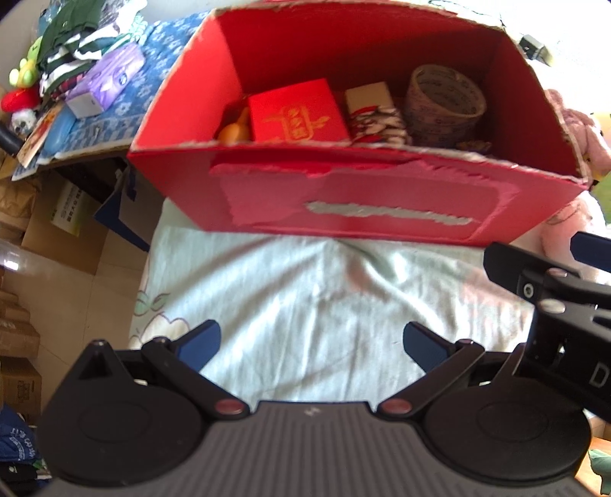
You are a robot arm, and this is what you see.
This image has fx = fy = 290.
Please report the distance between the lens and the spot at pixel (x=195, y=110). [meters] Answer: Somewhere near 0.205 meters.
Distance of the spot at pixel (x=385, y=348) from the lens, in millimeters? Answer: 221 millimeters, roughly.
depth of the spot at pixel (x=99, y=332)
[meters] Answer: Its depth is about 1.003 meters.
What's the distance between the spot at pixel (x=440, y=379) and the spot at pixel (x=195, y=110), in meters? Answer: Best guess: 0.249 meters.
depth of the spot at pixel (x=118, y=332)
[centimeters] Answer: 100.1 centimeters from the camera.
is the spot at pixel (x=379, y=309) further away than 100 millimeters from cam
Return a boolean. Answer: true
